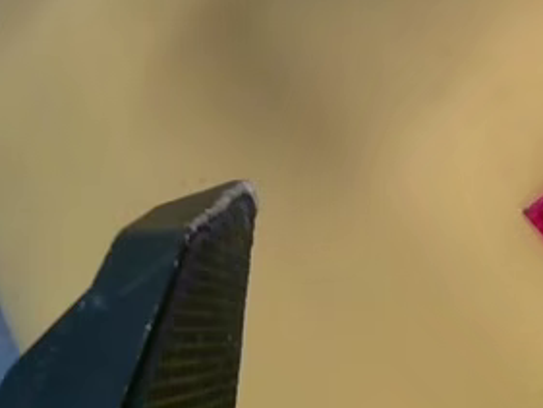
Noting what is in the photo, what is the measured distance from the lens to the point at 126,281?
7.5 centimetres

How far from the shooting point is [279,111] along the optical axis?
0.187 meters

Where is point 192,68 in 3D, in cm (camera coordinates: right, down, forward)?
(-2.1, -3.7, 20.9)

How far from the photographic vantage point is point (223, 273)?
0.090 m

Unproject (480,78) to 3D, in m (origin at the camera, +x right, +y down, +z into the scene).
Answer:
(0.043, -0.026, 0.151)

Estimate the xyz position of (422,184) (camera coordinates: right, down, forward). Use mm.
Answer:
(32, -4, 160)

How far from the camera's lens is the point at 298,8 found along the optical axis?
18.5 cm

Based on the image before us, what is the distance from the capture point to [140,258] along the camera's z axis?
77 mm

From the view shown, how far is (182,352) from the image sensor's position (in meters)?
0.074

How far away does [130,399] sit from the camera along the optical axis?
64 millimetres

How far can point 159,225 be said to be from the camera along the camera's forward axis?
0.084m

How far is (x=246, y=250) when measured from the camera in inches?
4.10
